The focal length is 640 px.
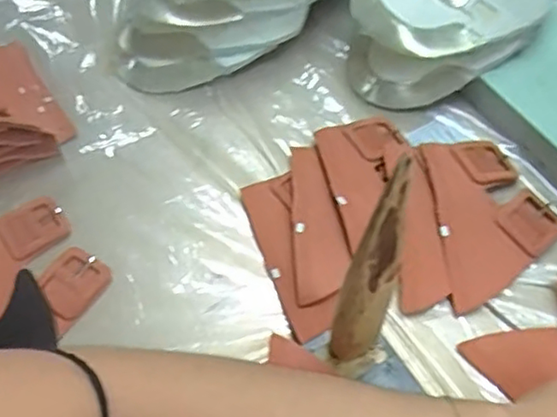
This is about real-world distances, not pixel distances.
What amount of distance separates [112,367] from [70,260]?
242mm

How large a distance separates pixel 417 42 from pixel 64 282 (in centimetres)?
35.8

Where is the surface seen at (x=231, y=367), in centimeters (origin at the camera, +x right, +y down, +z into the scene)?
(-2.3, 7.9, 32.0)

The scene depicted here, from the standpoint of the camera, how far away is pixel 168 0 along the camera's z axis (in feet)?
1.93

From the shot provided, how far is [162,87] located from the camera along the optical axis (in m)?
0.61

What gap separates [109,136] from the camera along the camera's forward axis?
0.58m

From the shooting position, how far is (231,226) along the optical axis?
53.6 cm

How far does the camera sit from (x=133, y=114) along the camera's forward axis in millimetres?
598

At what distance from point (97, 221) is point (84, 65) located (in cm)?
18.7

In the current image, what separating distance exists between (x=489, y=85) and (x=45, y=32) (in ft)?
1.47

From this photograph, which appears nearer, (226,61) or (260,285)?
(260,285)

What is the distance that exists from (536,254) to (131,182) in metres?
0.34

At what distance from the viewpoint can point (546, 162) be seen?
561 mm

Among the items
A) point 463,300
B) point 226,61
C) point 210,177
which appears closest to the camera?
point 463,300

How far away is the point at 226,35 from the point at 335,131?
13.9 centimetres

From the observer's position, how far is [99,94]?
60.8 centimetres

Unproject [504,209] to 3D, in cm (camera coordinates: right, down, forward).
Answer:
(18.2, 0.1, 52.4)

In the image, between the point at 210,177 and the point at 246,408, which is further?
the point at 210,177

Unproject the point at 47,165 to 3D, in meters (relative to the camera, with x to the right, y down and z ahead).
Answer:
(-0.207, -0.039, 0.569)

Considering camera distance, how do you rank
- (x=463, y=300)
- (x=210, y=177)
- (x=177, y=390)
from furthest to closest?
(x=210, y=177)
(x=463, y=300)
(x=177, y=390)

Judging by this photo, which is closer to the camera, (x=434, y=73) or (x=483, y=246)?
(x=483, y=246)

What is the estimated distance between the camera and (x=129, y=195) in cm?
55.0

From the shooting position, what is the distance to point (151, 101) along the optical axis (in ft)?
2.00
